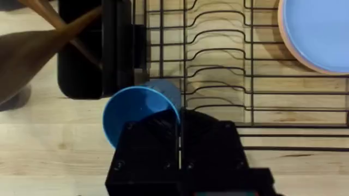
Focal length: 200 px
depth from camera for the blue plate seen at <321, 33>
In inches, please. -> The depth is 11.8 in.
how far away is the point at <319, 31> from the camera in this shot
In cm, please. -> I'd say 30.0 cm.
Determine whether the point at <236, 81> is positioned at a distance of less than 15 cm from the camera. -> No.
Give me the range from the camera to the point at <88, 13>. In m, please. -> I'd estimate 0.233 m.
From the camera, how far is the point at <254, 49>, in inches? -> It's about 13.1 in away.
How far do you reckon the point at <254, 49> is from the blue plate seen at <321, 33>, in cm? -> Just about 9.7 cm.
